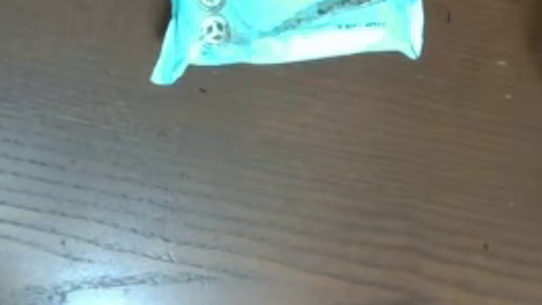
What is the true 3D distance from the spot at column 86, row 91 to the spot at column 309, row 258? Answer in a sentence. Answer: It comes to 137 millimetres.
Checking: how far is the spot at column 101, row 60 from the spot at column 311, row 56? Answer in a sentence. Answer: I get 93 millimetres.
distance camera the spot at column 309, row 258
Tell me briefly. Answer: 339 millimetres, roughly.
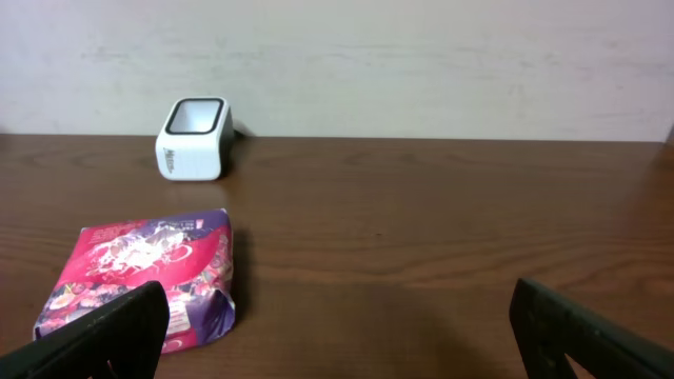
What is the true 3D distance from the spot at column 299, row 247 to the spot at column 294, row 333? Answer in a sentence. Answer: It comes to 106 millimetres.
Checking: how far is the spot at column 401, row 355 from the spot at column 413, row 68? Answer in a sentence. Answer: I get 442 millimetres.
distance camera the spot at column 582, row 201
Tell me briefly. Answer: 434 millimetres, roughly.
